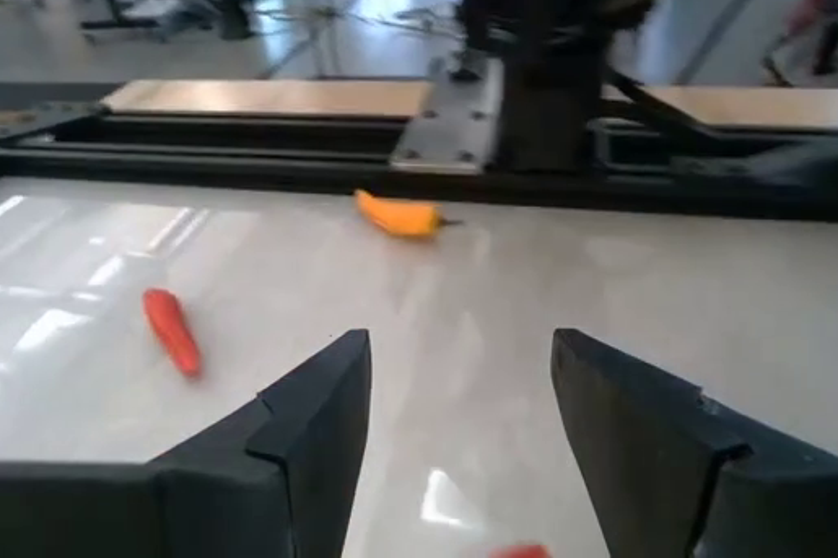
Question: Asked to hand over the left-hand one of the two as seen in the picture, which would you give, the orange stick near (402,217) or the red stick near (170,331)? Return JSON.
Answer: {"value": "the red stick"}

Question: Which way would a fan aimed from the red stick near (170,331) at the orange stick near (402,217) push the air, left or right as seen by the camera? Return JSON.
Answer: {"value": "right"}

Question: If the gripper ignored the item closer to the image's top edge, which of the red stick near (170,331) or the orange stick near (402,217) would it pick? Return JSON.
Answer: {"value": "the red stick"}

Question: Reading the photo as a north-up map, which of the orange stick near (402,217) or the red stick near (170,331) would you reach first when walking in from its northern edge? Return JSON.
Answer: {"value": "the orange stick"}

